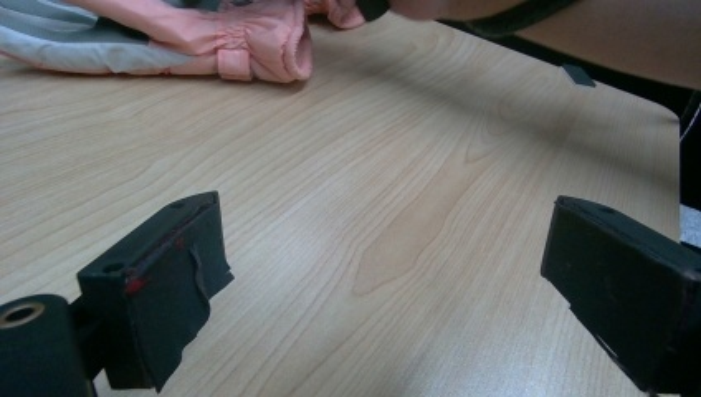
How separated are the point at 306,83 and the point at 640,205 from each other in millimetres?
245

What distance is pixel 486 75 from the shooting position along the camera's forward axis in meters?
0.341

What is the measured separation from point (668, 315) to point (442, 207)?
13.9 cm

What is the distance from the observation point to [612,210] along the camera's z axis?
0.083 metres

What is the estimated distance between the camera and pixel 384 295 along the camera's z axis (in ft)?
0.510

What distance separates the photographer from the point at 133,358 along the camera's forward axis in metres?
0.062

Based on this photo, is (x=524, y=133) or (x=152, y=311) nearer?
(x=152, y=311)

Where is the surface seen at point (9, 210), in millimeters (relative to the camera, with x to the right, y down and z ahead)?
(-153, 5, 160)

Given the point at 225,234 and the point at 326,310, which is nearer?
the point at 326,310

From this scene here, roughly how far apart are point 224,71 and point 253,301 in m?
0.175

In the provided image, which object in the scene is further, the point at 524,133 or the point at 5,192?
the point at 524,133

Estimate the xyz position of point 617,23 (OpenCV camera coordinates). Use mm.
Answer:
(168, -110, 225)

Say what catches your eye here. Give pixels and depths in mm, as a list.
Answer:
- pink glove (248, 38): 243 mm

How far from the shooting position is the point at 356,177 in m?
0.208

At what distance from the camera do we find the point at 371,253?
17.1 cm

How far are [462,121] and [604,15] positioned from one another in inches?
4.17

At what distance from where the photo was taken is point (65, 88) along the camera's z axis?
0.232 metres

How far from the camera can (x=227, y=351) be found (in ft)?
0.426
